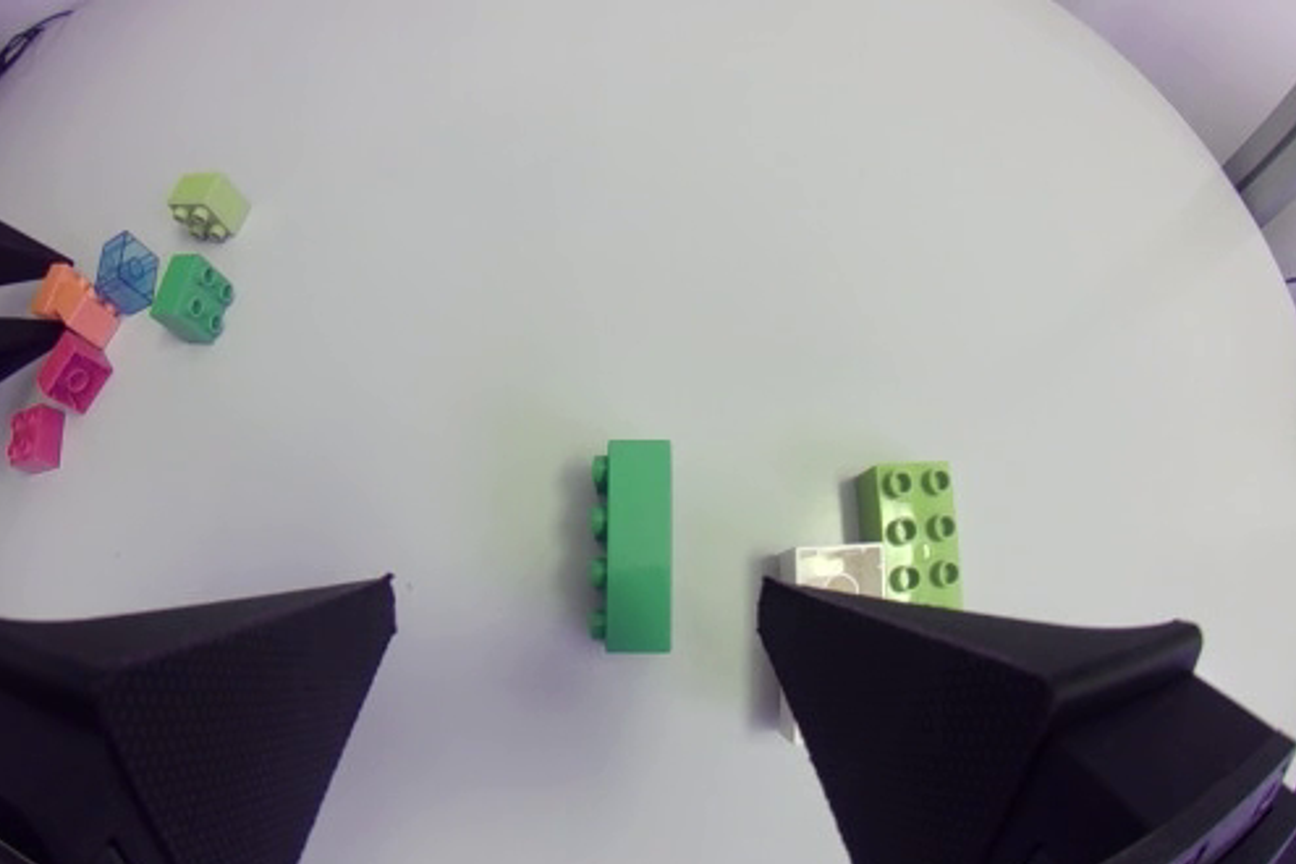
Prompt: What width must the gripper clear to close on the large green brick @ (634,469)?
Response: 19 mm

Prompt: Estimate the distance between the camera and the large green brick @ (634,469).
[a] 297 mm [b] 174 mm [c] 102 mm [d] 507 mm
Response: [b]

